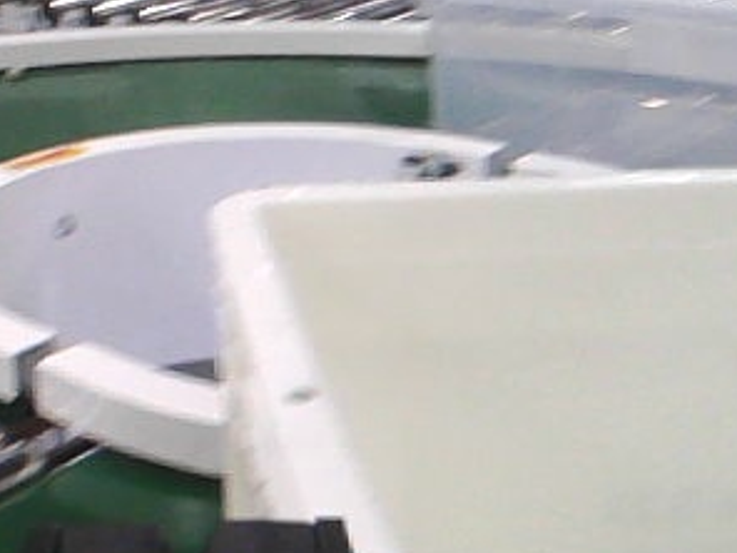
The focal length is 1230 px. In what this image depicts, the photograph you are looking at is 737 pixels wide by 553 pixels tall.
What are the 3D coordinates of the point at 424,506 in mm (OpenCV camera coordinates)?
(19, 79, 430)

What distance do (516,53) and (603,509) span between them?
0.80 meters

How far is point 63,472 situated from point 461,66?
2.281 feet

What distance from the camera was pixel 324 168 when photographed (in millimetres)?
1175

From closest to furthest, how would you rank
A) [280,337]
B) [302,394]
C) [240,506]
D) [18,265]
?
1. [302,394]
2. [280,337]
3. [240,506]
4. [18,265]

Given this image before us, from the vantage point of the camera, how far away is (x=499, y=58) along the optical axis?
120.0 cm

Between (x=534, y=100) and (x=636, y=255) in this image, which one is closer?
(x=636, y=255)

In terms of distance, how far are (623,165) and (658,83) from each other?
8.5 centimetres

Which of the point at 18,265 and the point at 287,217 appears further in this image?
the point at 18,265

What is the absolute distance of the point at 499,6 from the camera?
1174 millimetres

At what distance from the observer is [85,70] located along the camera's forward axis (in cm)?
158.4

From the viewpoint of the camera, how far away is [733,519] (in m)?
0.45

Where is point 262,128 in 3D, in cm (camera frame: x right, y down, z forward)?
(-10.2, -14.3, 118.5)

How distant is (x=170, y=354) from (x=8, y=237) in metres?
0.24

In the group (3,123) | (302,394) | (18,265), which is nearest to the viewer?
(302,394)

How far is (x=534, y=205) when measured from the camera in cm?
40.2

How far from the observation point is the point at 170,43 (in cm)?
166.3

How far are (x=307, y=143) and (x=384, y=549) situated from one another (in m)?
0.96

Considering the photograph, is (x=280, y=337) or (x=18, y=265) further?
(x=18, y=265)

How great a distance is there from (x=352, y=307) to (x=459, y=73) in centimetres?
86.5

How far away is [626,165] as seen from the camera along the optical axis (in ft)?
3.80

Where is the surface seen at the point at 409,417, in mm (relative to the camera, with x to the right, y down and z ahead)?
(13, 47, 417)

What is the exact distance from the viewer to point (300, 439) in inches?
9.78
